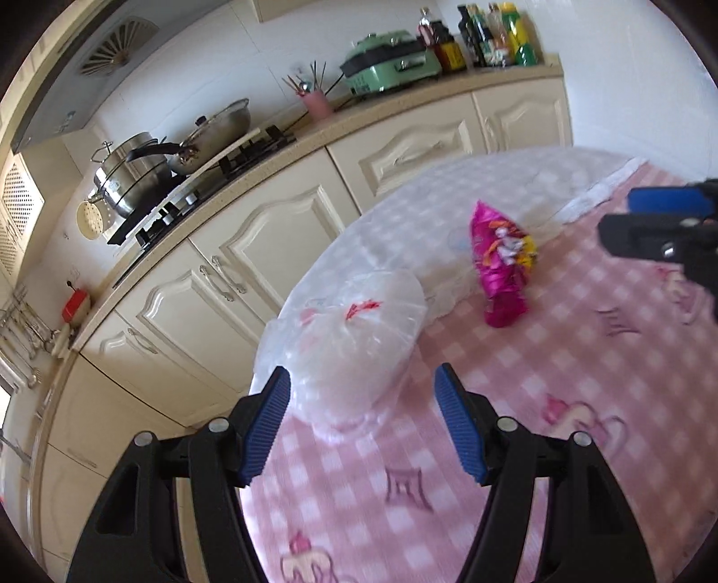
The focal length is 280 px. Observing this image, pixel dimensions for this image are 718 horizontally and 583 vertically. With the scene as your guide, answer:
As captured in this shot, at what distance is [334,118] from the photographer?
618mm

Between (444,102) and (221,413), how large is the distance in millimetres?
1412

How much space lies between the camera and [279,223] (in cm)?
63.7

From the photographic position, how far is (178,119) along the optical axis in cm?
76.5

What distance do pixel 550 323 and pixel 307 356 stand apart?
0.480 feet

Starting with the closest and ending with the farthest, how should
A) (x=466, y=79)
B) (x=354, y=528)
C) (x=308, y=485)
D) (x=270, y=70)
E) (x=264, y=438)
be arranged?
1. (x=264, y=438)
2. (x=354, y=528)
3. (x=308, y=485)
4. (x=466, y=79)
5. (x=270, y=70)

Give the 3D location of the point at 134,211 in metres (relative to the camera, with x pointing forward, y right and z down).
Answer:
(0.671, -0.777, -0.305)

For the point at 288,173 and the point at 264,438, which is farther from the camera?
the point at 288,173

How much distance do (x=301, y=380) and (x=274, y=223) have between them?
57.4cm

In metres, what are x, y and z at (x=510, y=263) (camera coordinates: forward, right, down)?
(0.151, 0.091, -0.022)

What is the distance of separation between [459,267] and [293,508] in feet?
0.668

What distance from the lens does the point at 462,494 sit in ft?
0.337

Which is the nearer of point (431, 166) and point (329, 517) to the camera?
point (329, 517)

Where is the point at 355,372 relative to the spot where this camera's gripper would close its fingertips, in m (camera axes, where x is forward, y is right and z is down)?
(0.007, -0.003, 0.002)

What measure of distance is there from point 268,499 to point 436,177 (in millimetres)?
372

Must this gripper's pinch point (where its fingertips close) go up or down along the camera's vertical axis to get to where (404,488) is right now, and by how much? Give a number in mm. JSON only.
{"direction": "down", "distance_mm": 62}

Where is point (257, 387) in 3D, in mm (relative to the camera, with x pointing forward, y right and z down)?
(208, -85, 71)

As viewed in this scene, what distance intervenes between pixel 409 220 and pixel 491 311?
0.150 m

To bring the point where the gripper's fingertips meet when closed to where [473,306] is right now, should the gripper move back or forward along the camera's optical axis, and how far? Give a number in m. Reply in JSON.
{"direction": "forward", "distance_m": 0.045}

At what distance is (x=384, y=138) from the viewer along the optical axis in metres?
0.564

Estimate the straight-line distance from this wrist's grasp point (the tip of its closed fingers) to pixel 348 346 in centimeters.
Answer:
1.8

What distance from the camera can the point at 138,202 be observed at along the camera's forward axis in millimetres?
668

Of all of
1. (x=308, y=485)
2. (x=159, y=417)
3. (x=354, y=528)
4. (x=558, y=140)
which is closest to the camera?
(x=354, y=528)

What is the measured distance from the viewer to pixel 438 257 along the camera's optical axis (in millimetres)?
220

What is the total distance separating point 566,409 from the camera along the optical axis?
10.6 centimetres

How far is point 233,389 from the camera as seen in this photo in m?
0.984

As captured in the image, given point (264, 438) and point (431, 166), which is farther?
point (431, 166)
